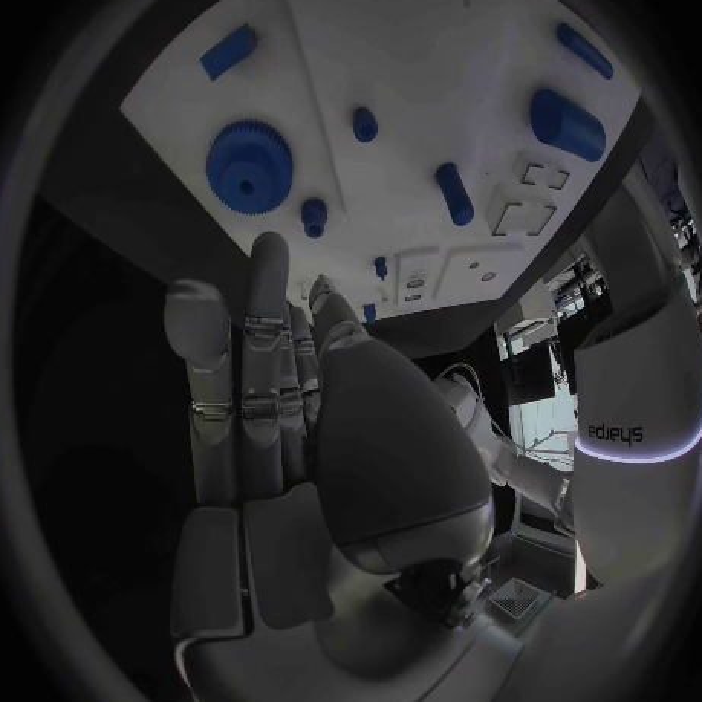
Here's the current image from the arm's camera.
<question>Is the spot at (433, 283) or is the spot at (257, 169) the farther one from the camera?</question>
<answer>The spot at (433, 283).</answer>
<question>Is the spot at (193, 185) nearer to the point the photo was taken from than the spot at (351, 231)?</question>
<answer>Yes.</answer>
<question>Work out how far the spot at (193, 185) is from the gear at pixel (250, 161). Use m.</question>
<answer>Roughly 0.060 m.</answer>
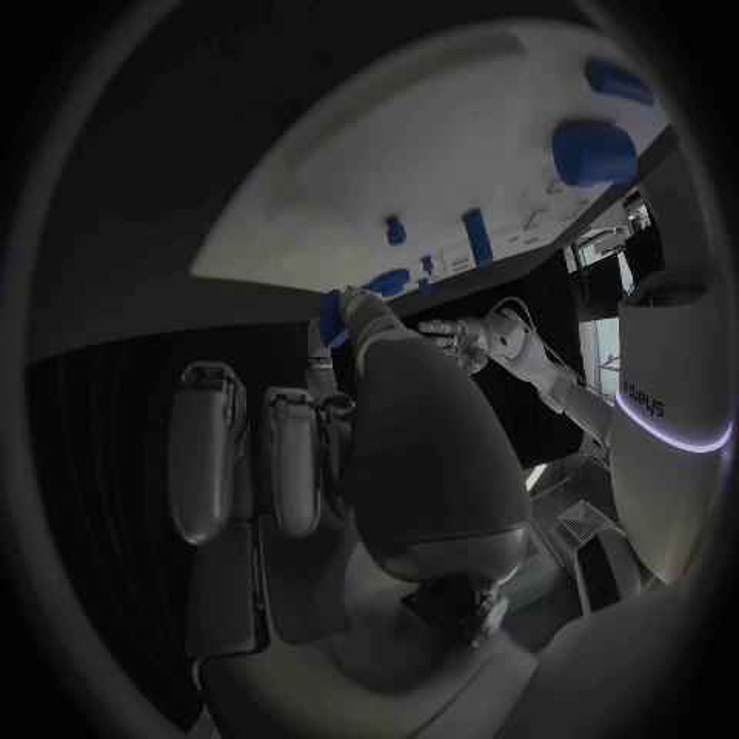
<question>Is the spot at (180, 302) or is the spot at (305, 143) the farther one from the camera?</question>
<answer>The spot at (180, 302).</answer>
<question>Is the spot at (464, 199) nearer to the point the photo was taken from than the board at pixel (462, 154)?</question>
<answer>No.</answer>
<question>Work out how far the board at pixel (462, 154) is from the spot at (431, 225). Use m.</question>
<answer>Roughly 0.072 m.</answer>
